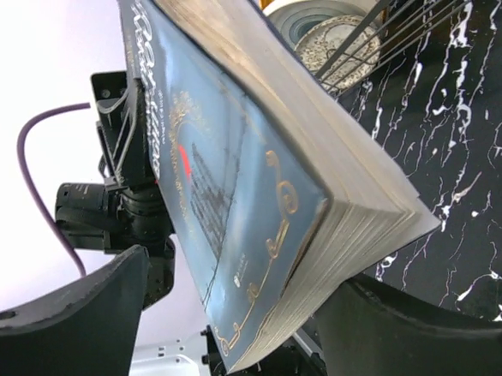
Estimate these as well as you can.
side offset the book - 16 mm right
